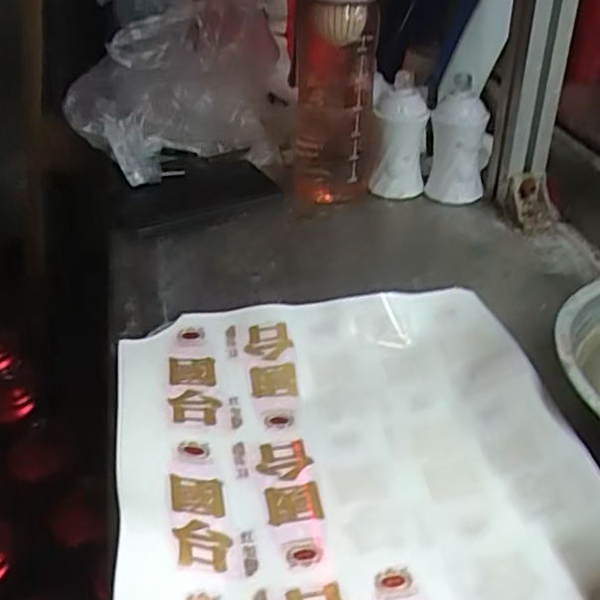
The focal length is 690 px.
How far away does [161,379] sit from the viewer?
45.7 cm

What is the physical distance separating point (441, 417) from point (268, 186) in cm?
35.5

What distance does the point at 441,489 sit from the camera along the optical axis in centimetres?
40.3

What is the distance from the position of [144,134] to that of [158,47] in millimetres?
109

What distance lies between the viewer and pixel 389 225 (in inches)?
27.20

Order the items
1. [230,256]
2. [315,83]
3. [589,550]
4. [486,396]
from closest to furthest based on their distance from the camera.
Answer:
1. [589,550]
2. [486,396]
3. [230,256]
4. [315,83]

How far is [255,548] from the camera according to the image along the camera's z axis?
14.54 inches

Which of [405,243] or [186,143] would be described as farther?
[186,143]

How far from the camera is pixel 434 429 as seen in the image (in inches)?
17.32

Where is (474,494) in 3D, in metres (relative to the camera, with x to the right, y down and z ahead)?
(0.102, 0.114, 0.399)

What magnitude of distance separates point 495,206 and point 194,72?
34.5 centimetres

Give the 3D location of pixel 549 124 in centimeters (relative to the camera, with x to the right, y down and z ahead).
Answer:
(24.0, -16.8, 65.3)

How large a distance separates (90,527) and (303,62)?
49.1 centimetres

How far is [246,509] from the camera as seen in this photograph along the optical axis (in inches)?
15.31

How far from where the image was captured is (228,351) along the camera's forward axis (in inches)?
19.32

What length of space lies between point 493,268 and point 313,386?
250 millimetres

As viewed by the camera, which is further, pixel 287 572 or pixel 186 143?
pixel 186 143

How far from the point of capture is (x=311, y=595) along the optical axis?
34.7 centimetres

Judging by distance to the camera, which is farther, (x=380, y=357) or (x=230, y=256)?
(x=230, y=256)

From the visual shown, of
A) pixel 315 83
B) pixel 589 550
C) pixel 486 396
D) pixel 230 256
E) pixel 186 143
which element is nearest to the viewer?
pixel 589 550

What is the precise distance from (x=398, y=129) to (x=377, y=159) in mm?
39

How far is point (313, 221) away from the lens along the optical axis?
0.704 m

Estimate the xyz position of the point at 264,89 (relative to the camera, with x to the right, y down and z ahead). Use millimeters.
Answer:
(-42, -251, 825)
